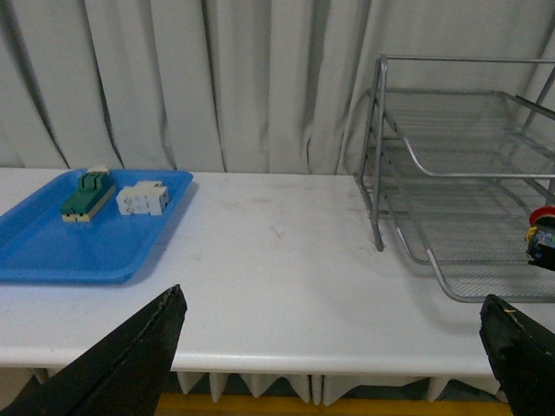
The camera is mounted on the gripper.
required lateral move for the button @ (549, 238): Right.
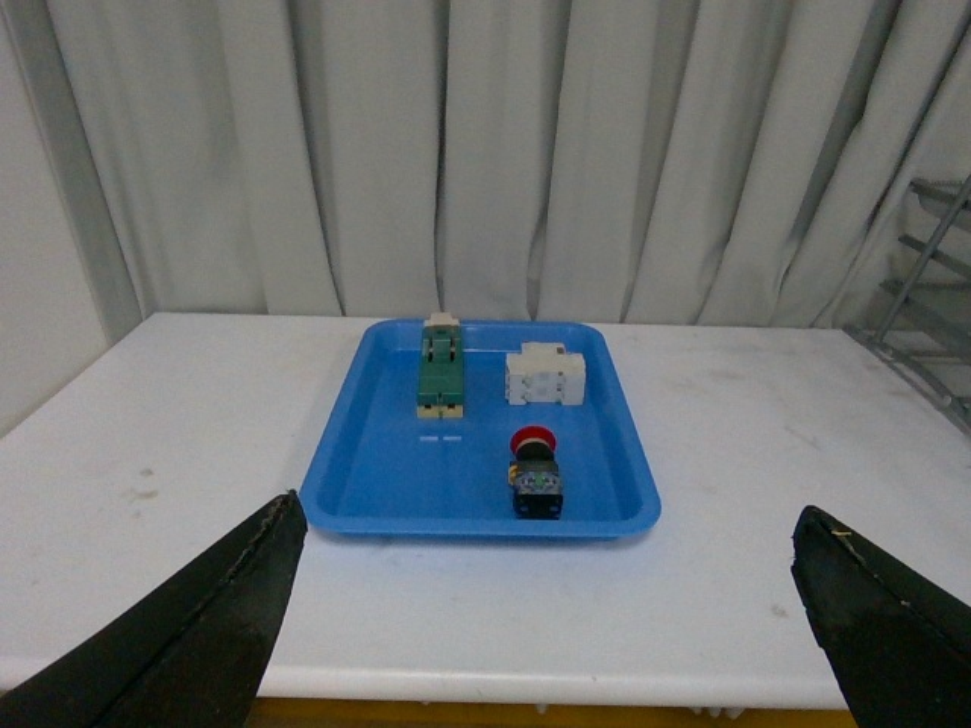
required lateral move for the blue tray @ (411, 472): Left.
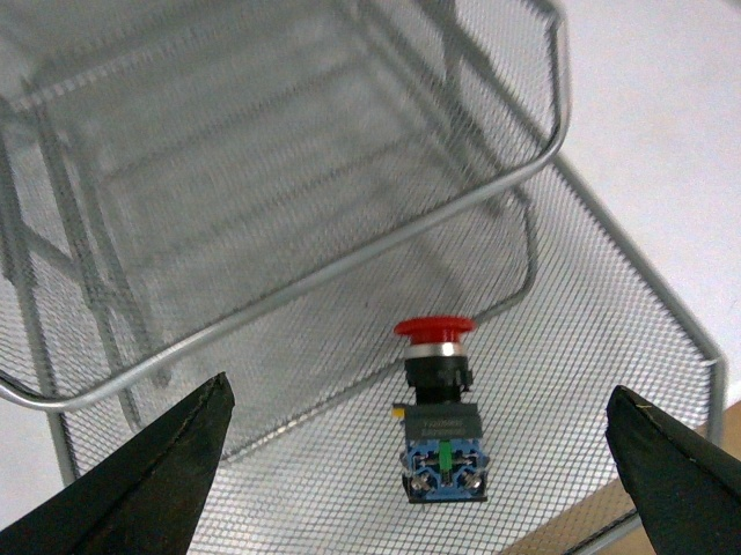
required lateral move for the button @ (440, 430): Right.
